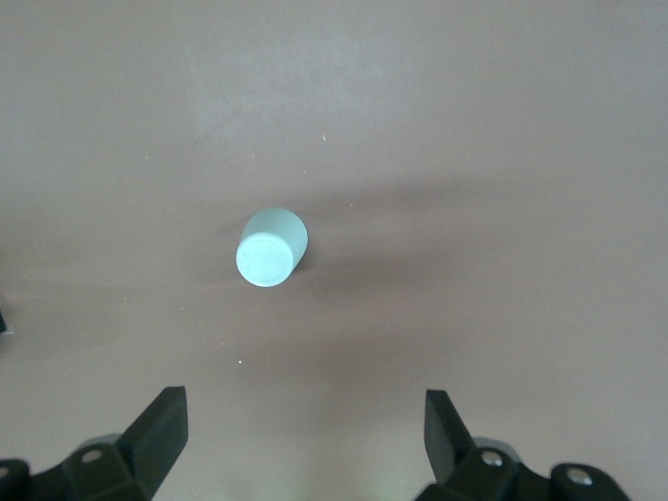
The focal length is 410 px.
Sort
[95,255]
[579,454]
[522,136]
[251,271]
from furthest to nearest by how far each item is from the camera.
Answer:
[579,454], [95,255], [522,136], [251,271]

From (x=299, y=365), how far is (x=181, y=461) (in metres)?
0.231

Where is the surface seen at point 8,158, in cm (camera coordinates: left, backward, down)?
(36.4, -44.4, -10.4)

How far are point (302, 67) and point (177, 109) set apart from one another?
5.55 inches

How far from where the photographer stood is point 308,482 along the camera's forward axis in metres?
0.582

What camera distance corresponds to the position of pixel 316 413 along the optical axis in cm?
54.7

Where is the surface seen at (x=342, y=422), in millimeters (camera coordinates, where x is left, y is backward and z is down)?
(-8, -552, 233)

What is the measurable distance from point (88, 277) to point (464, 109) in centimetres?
48.1

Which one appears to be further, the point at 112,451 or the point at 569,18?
the point at 569,18

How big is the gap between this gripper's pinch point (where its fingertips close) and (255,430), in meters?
0.444

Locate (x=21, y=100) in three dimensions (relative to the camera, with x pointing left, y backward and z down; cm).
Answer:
(33.7, -42.8, -16.2)

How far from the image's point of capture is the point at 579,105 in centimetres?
43.7

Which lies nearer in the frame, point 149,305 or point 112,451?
point 112,451

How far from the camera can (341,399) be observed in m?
0.541

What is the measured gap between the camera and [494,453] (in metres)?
0.105

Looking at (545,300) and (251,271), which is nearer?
(251,271)

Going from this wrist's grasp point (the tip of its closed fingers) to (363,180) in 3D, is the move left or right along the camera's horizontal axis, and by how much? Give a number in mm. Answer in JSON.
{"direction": "right", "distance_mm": 41}

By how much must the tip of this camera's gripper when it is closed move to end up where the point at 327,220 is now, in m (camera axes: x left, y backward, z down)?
(0.000, -0.307, -0.096)

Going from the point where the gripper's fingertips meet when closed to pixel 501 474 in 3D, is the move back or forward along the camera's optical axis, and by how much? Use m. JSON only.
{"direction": "back", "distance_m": 0.065}

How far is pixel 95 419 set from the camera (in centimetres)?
54.5

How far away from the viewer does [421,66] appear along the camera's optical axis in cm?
42.4

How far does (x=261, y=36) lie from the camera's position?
1.357 ft

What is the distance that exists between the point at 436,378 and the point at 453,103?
0.342 meters

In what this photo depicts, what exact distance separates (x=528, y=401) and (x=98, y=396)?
1.900ft

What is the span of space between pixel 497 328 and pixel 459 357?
0.061m

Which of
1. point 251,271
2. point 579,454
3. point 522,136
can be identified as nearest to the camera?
point 251,271

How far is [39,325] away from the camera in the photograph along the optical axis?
1.649ft
